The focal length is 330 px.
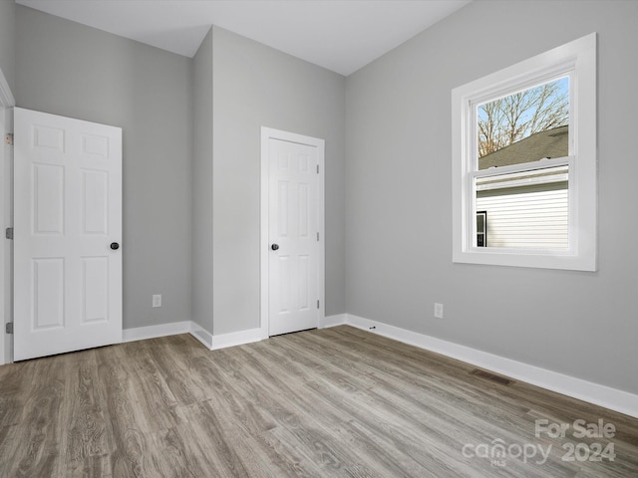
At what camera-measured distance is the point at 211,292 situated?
3.18 m

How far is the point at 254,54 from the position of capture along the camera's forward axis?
342cm

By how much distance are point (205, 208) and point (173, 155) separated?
0.81 metres

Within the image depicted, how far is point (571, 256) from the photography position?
7.36 feet

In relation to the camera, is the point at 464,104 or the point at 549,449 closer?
the point at 549,449

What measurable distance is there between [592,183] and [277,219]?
264 centimetres

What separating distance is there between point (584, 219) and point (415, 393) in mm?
1585

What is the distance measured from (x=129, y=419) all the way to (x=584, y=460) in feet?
7.76

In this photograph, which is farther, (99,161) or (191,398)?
(99,161)

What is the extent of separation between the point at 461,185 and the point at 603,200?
0.98m

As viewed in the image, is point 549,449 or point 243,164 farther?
point 243,164

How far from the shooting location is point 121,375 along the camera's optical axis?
8.24 ft

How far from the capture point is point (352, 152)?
4066 millimetres

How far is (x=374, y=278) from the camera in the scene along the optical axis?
12.3 ft

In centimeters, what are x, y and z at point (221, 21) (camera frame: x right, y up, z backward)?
(-90, 202, -310)

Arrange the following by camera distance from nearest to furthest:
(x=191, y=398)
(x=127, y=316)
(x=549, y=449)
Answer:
(x=549, y=449) < (x=191, y=398) < (x=127, y=316)

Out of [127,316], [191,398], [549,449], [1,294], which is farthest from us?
[127,316]

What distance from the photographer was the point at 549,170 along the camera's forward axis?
7.97 feet

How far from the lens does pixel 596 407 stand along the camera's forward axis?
6.70 feet

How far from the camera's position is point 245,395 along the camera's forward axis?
7.25 feet

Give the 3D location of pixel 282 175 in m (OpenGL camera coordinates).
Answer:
(-0.39, 0.69, -3.62)

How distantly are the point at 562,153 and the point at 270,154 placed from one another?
2534 mm

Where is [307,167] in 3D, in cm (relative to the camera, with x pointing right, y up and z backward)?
(-13, 81, -381)
